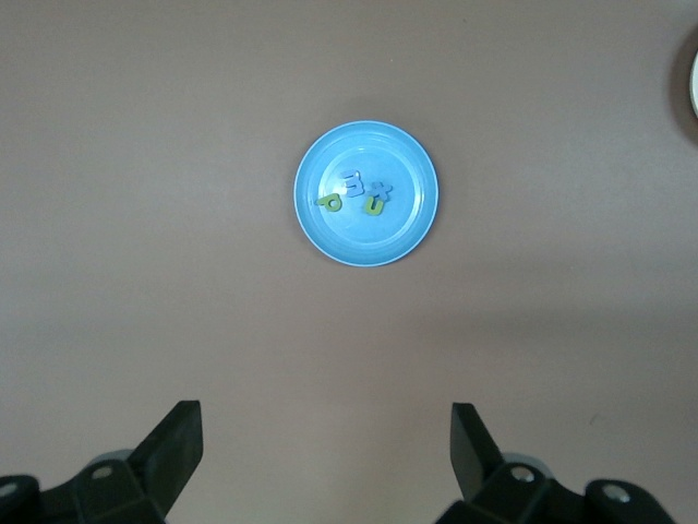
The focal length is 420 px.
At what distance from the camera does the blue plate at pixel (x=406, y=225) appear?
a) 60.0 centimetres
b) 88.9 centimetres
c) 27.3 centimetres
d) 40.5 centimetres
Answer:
a) 60.0 centimetres
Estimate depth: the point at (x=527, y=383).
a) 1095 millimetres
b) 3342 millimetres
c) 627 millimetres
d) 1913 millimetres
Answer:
c) 627 millimetres
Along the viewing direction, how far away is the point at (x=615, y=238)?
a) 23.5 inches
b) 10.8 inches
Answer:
a) 23.5 inches
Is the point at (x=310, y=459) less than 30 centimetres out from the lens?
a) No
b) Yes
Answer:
a) No
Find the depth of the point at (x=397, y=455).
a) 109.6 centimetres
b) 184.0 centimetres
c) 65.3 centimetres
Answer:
c) 65.3 centimetres
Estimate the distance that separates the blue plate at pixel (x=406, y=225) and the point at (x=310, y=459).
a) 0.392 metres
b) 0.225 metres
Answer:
a) 0.392 metres
